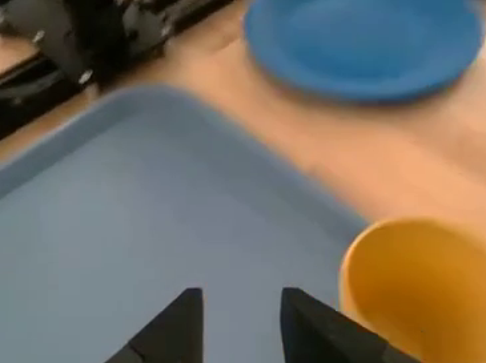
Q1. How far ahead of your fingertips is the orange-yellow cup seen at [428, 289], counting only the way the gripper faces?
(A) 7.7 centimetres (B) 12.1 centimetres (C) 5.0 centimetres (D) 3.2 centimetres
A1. B

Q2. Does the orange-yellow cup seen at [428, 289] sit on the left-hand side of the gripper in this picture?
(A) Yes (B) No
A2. B

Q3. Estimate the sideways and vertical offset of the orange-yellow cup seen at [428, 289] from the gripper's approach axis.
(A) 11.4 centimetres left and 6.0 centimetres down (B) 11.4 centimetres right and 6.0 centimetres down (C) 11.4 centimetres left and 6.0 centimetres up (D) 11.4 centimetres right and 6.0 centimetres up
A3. B

